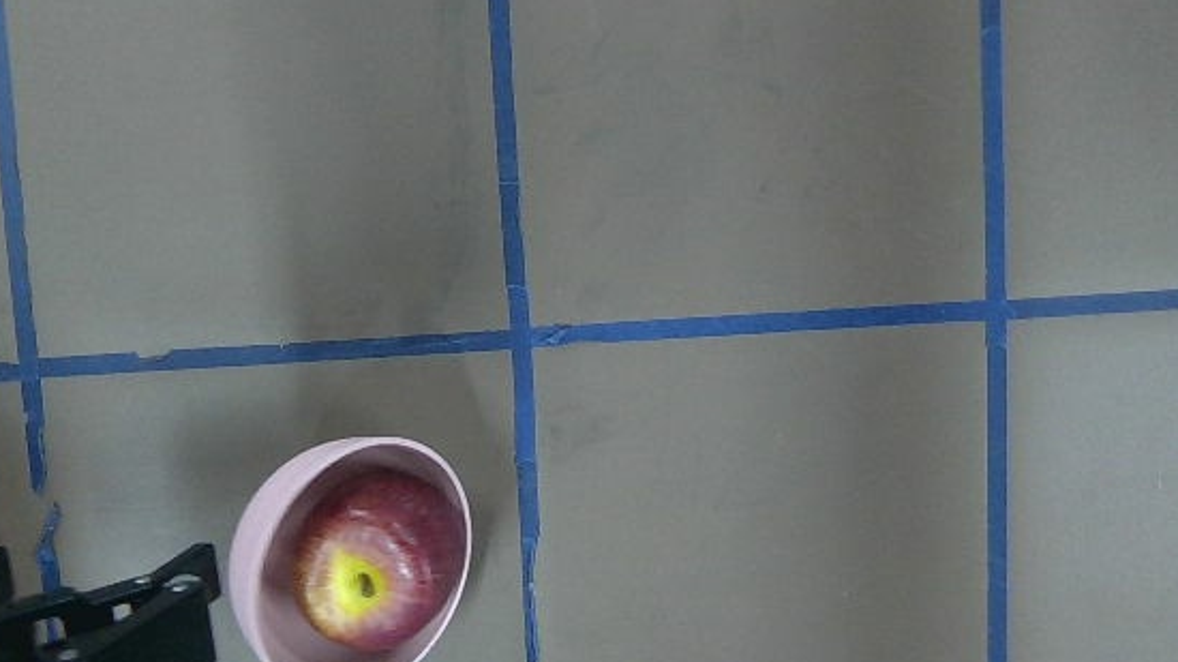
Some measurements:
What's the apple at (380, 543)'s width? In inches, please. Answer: About 3.4 inches.
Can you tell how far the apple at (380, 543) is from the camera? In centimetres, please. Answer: About 46.7 centimetres.
